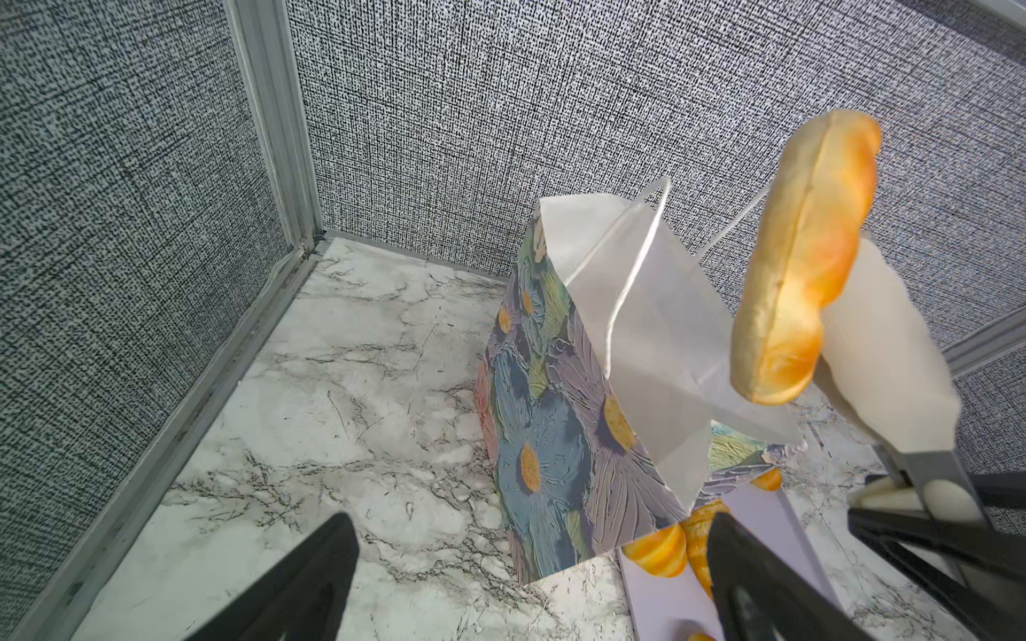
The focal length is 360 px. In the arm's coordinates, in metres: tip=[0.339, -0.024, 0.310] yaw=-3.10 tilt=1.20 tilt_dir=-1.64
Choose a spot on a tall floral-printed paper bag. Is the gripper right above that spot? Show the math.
Tall floral-printed paper bag: at (607, 450)
Going straight down, the gripper lands at: (430, 625)
Offset right in the image ≈ 0.069 m
Offset up in the image ≈ 0.059 m
Image right, in the arm's axes = (cos(yaw), sin(yaw)) = (cos(-3.10), sin(-3.10)) = (-0.999, -0.042)
Image up, in the arm's axes = (-sin(yaw), cos(yaw)) = (0.042, -0.999)
Move = offset right * image right + offset up * image up = 0.069 * (-0.999, -0.042) + 0.059 * (0.042, -0.999) = (-0.066, -0.062) m
Goal = tip + move = (0.339, -0.024) + (-0.066, -0.062) = (0.273, -0.086) m
Distance to move = sqrt((-0.066)^2 + (-0.062)^2) = 0.091 m
Lined up (within 0.02 m)? 0.091 >= 0.02, so no
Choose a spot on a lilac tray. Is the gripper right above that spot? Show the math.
Lilac tray: at (671, 606)
Going straight down, the gripper lands at: (430, 625)
Offset right in the image ≈ 0.244 m
Offset up in the image ≈ 0.016 m
Image right, in the arm's axes = (cos(yaw), sin(yaw)) = (cos(-3.10), sin(-3.10)) = (-0.999, -0.042)
Image up, in the arm's axes = (-sin(yaw), cos(yaw)) = (0.042, -0.999)
Move = offset right * image right + offset up * image up = 0.244 * (-0.999, -0.042) + 0.016 * (0.042, -0.999) = (-0.243, -0.026) m
Goal = tip + move = (0.339, -0.024) + (-0.243, -0.026) = (0.096, -0.050) m
Distance to move = sqrt((-0.243)^2 + (-0.026)^2) = 0.244 m
Lined up (within 0.02 m)? 0.244 >= 0.02, so no
